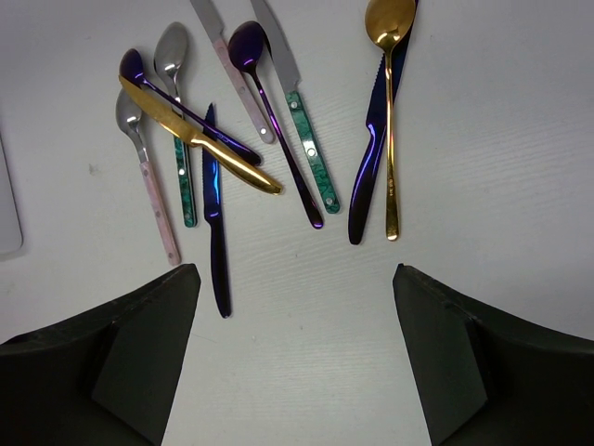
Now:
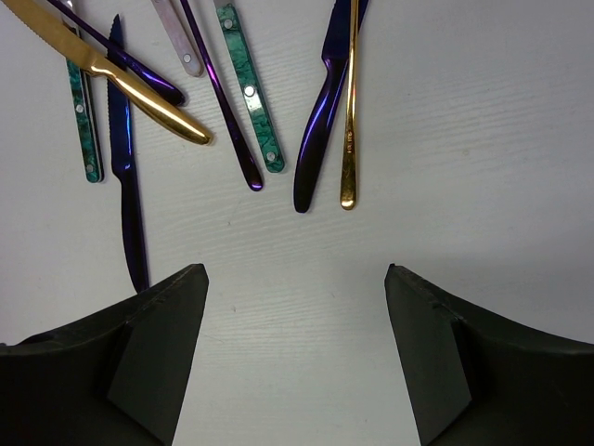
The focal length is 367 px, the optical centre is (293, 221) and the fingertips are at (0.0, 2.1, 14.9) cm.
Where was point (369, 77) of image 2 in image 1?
[404, 138]
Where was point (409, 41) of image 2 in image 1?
[434, 109]
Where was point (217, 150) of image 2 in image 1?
[286, 198]
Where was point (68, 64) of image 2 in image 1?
[175, 140]
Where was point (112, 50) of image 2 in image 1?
[207, 127]
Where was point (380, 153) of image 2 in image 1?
[417, 195]
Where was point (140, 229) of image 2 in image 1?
[225, 263]
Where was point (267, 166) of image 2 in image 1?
[326, 209]
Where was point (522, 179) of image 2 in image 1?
[536, 210]
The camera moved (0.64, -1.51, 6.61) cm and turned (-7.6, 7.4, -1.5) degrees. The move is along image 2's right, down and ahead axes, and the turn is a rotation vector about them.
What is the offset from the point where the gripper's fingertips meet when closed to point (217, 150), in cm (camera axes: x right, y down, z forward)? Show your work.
In image 1: (286, 198)
Lens distortion: small
Corrected for the turn = (286, 198) rotated by (7.6, -7.4, 1.5) degrees = (239, 147)
Disparity in x = 239 − 217 = 22 px
Pixels from centre = 239 − 293 = -54 px
Depth = (focal length × move right − pixels from centre × move ahead) ÷ disparity = (367 × 0.64 − (-54) × 6.61) ÷ 22 = (234.88 − (-356.94)) ÷ 22 = 591.82 ÷ 22 = 26.9 cm
Right of the camera = (x − centre x) × depth ÷ focal length = (217 − 293) × 26.9 ÷ 367 = -5.6 cm
Down from the camera = (y − centre y) × depth ÷ focal length = (150 − 221) × 26.9 ÷ 367 = -5.2 cm
Offset = (right, down, depth) − fingertips = (-5.6, -5.2, 26.9) − (0.0, 2.1, 14.9) = (-5.6, -7.3, 12.0) cm
Between the fingers? no
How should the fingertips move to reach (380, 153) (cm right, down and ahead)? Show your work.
In image 1: (417, 195)
Lens distortion: small
Corrected for the turn = (417, 195) rotated by (7.6, -7.4, 1.5) degrees = (369, 150)
Disparity in x = 369 − 380 = -11 px
Pixels from centre = 369 − 293 = 76 px
Depth = (focal length × move right − pixels from centre × move ahead) ÷ disparity = (367 × 0.64 − 76 × 6.61) ÷ (-11) = (234.88 − 502.36) ÷ (-11) = -267.48 ÷ (-11) = 24.3 cm
Right of the camera = (x − centre x) × depth ÷ focal length = (380 − 293) × 24.3 ÷ 367 = 5.8 cm
Down from the camera = (y − centre y) × depth ÷ focal length = (153 − 221) × 24.3 ÷ 367 = -4.5 cm
Offset = (right, down, depth) − fingertips = (5.8, -4.5, 24.3) − (0.0, 2.1, 14.9) = (5.8, -6.6, 9.4) cm
Between the fingers? no
